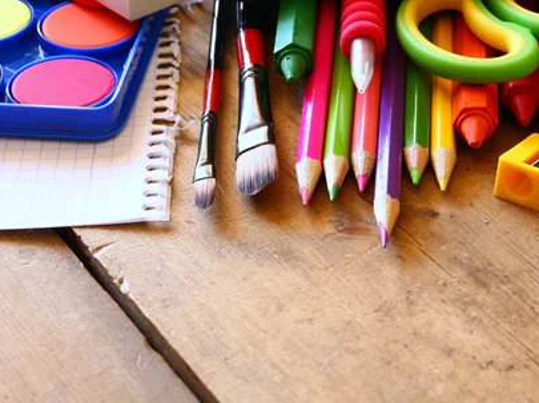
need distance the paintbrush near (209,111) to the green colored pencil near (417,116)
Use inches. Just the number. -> 2.6
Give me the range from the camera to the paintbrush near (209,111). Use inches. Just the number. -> 17.9
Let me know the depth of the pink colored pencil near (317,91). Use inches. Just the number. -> 17.6
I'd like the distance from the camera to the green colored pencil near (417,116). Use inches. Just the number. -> 17.2
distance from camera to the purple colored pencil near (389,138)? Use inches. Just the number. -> 16.9
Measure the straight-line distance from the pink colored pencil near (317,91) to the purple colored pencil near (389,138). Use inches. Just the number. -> 1.2
